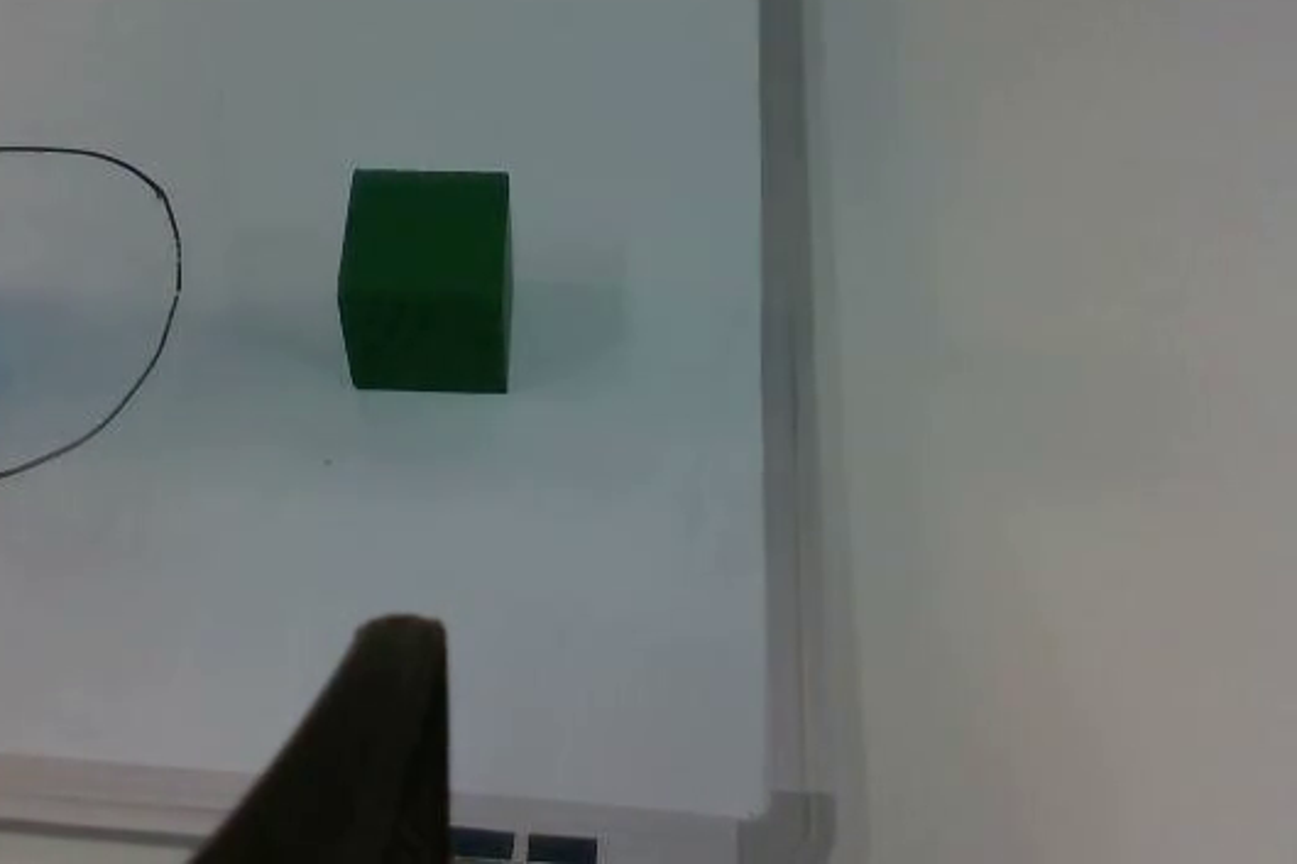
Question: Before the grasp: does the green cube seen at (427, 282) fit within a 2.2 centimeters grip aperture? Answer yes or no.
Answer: No.

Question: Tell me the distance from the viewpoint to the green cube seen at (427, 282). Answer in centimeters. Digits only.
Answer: 43.0

